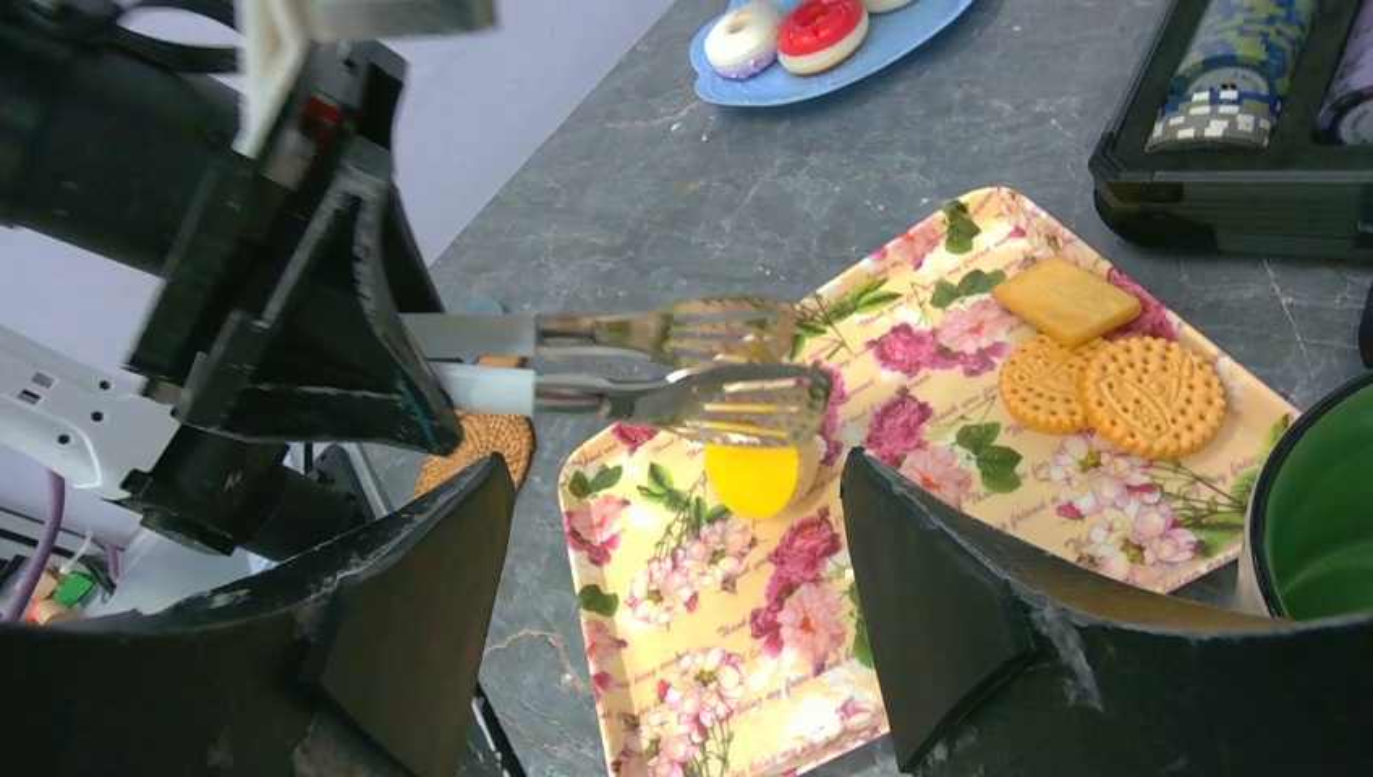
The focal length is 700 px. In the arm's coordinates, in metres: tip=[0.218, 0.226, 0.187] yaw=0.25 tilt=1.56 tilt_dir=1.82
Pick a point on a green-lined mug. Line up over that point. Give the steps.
Green-lined mug: pixel (1309, 533)
Where the gripper would land: (908, 680)
Gap right in the image ≈ 0.130 m
Gap up in the image ≈ 0.012 m
Image right, in the arm's axes = (cos(yaw), sin(yaw)) = (cos(0.25), sin(0.25)) = (0.969, 0.247)
Image up, in the arm's axes = (-sin(yaw), cos(yaw)) = (-0.247, 0.969)
Move = gap right × image right + gap up × image up = 0.130 × (0.969, 0.247) + 0.012 × (-0.247, 0.969) = (0.123, 0.044) m
Target = tip + move = (0.218, 0.226) + (0.123, 0.044) = (0.341, 0.270) m
Distance to move = √(0.123² + 0.044²) = 0.131 m
Lined up already (within 0.02 m)? 0.131 ≥ 0.02, so no
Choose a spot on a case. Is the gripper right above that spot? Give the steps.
Case: pixel (1270, 201)
Where the gripper would land: (908, 680)
Gap right in the image ≈ 0.174 m
Gap up in the image ≈ 0.133 m
Image right, in the arm's axes = (cos(yaw), sin(yaw)) = (cos(0.25), sin(0.25)) = (0.969, 0.247)
Image up, in the arm's axes = (-sin(yaw), cos(yaw)) = (-0.247, 0.969)
Move = gap right × image right + gap up × image up = 0.174 × (0.969, 0.247) + 0.133 × (-0.247, 0.969) = (0.136, 0.172) m
Target = tip + move = (0.218, 0.226) + (0.136, 0.172) = (0.354, 0.398) m
Distance to move = √(0.136² + 0.172²) = 0.219 m
Lined up (within 0.02 m)? 0.219 ≥ 0.02, so no
